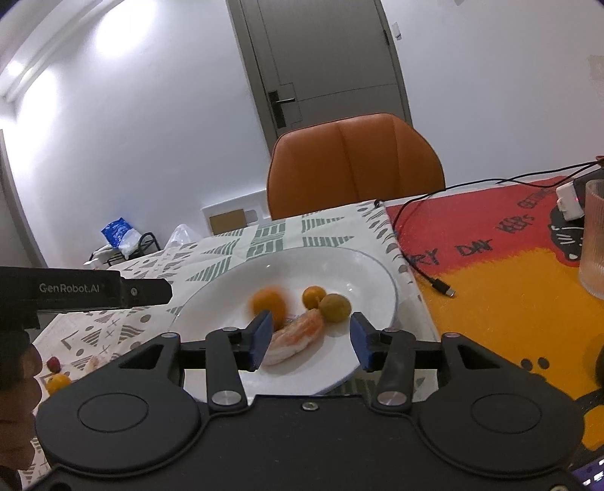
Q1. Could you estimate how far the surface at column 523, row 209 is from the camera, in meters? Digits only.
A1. 0.35

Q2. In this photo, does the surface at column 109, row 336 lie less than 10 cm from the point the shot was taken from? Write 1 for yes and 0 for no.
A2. 0

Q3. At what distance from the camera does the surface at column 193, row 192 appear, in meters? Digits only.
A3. 1.73

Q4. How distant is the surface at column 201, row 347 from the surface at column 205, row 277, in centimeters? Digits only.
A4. 33

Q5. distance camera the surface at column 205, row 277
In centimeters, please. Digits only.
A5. 39

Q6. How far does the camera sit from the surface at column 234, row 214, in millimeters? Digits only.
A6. 1747

